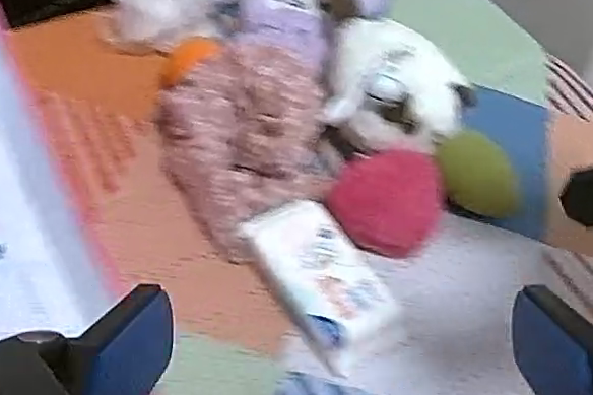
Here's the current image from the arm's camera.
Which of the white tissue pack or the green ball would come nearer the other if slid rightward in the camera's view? The white tissue pack
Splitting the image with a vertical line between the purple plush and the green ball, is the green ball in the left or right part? Right
